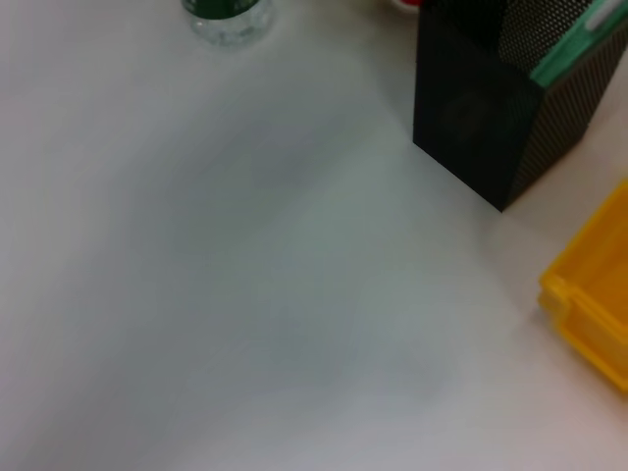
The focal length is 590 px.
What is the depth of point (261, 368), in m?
0.316
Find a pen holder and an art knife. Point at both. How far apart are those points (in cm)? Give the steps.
Pen holder: at (485, 114), depth ≈ 28.5 cm
Art knife: at (573, 50), depth ≈ 27.9 cm
Gap across the image ≈ 4.9 cm
Depth gap = 28.5 - 27.9 = 0.6 cm
Total distance = √(gap across the image² + depth gap²) = √(4.9² + 0.6²) = 4.9 cm
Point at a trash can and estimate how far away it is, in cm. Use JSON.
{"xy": [594, 309], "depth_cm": 24.6}
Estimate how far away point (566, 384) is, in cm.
29.5
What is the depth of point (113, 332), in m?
0.335
